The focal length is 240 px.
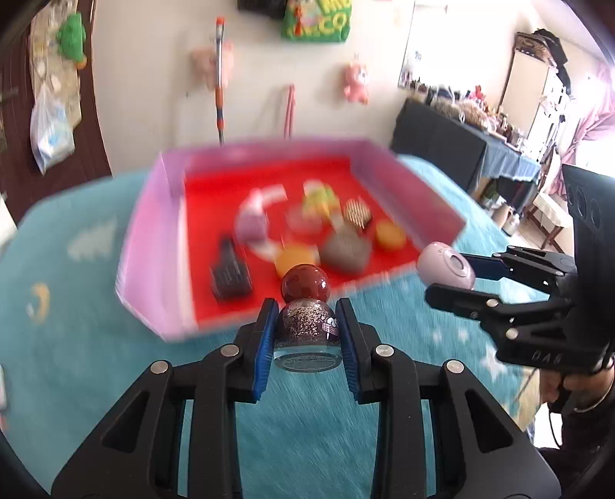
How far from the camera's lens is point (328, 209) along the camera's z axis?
0.874 ft

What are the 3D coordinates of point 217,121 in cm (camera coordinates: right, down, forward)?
(-40.0, -56.3, 92.4)

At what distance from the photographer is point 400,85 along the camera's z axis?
1.17 meters

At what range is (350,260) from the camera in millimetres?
223

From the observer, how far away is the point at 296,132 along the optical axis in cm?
123.7

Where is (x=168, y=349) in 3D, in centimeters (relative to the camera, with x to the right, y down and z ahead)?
(-11.2, 8.5, 15.7)

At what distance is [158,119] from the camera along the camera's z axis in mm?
915

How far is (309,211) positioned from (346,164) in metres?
0.15

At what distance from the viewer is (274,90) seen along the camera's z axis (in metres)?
1.02

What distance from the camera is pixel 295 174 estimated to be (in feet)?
1.10

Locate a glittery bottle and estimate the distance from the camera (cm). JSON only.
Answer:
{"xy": [308, 326], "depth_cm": 9.4}

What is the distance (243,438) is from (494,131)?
6.190 feet

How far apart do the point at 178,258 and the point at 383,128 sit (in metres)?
1.54

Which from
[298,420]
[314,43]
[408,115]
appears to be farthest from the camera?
[408,115]

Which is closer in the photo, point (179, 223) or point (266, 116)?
point (179, 223)

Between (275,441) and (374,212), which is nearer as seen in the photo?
(275,441)

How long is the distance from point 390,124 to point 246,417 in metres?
1.66

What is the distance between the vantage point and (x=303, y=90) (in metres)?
1.06
